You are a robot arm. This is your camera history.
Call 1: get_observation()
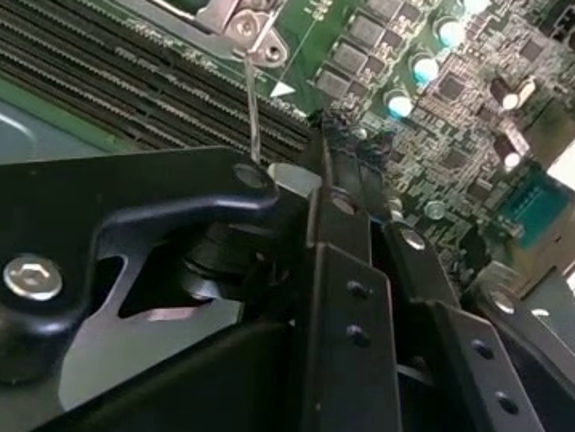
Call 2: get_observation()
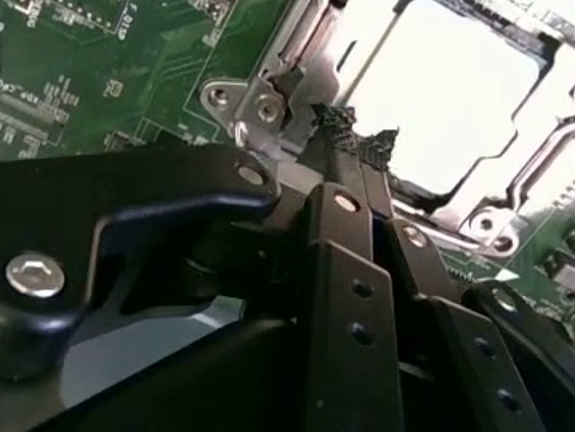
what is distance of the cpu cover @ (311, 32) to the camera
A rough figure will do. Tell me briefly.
From the viewpoint of this photo, the cpu cover @ (311, 32) is 6 inches away.
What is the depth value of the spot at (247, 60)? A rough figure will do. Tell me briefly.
Relative to the camera, the spot at (247, 60) sits at a depth of 6 inches.
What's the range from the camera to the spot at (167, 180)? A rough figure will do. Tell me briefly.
The spot at (167, 180) lies at roughly 4 inches from the camera.
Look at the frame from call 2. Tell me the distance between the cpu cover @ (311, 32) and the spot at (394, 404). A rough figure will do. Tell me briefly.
A string stretched from the cpu cover @ (311, 32) to the spot at (394, 404) would measure 4 inches.
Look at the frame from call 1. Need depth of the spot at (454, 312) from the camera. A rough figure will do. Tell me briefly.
The z-distance from the camera to the spot at (454, 312) is 4 inches.
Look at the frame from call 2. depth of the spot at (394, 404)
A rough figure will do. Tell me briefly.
The spot at (394, 404) is at a depth of 3 inches.
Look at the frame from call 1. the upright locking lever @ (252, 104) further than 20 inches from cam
no
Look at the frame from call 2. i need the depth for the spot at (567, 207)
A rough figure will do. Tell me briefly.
In camera coordinates, the spot at (567, 207) has a depth of 7 inches.
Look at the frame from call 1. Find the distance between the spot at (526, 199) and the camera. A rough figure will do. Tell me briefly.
The spot at (526, 199) lies at roughly 9 inches from the camera.
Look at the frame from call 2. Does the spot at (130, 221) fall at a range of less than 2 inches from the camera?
no
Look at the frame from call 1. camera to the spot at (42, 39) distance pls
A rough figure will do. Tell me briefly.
Seen from the camera, the spot at (42, 39) lies at a depth of 8 inches.
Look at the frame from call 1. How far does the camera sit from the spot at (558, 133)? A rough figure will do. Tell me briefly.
The distance from the camera to the spot at (558, 133) is 8 inches.
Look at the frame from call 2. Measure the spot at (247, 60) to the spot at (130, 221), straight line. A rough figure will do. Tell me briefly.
Measured in 3D, the distance from the spot at (247, 60) to the spot at (130, 221) is 3 inches.
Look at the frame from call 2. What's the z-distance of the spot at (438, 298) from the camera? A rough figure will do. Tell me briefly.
The spot at (438, 298) lies at roughly 4 inches from the camera.
